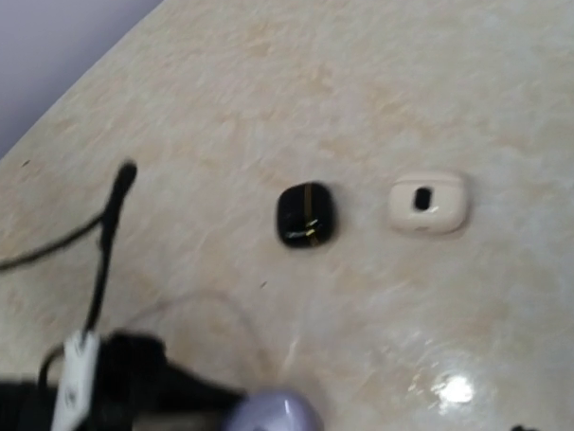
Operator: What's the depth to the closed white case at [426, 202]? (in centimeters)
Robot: Approx. 31.0 cm
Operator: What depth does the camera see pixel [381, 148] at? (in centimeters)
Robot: Approx. 38.4 cm
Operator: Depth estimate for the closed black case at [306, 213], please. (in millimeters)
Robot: Approx. 346 mm
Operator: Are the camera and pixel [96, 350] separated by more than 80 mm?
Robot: Yes
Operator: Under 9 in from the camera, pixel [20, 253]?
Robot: No
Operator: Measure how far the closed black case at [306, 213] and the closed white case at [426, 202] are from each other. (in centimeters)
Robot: Approx. 8.6 cm
